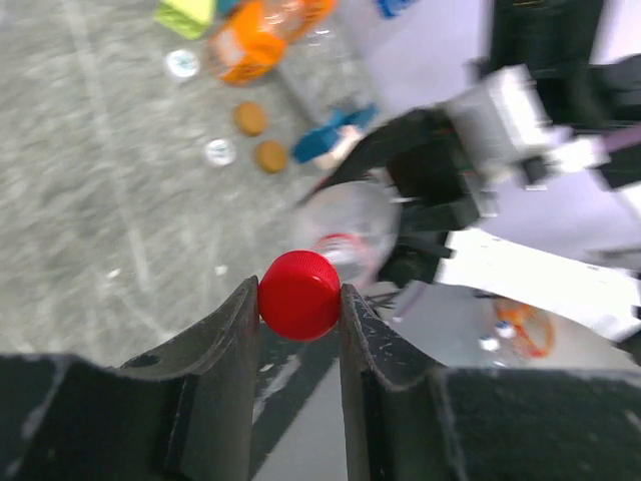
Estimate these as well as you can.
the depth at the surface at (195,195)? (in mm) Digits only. 411
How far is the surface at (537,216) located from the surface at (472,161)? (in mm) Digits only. 533
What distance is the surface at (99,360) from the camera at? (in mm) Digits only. 330
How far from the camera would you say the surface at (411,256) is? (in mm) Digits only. 448
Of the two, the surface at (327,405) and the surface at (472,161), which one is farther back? surface at (327,405)
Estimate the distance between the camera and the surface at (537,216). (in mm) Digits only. 690
